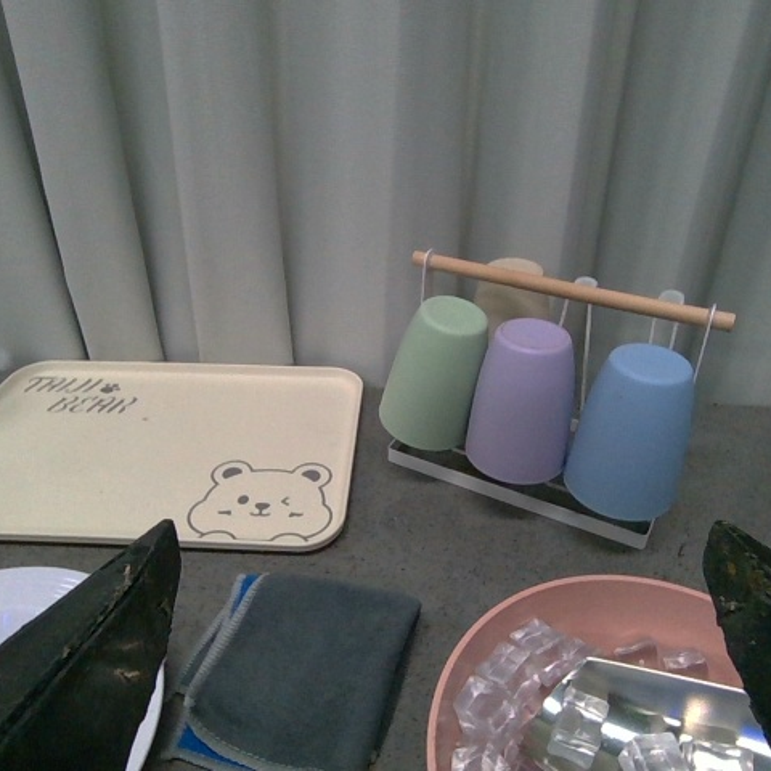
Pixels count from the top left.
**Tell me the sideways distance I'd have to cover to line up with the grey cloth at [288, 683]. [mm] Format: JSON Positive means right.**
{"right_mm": -60}

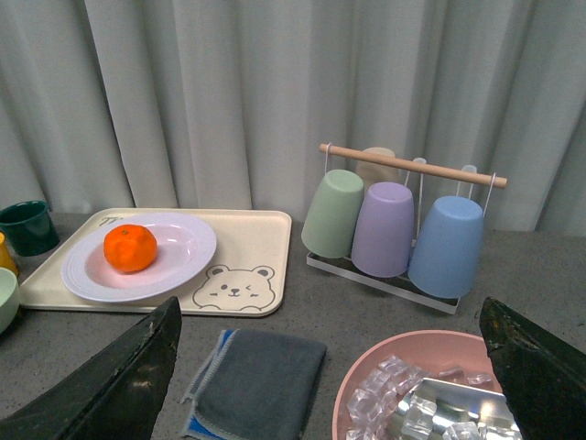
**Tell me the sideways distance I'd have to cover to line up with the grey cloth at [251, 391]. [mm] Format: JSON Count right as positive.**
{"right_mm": -52}

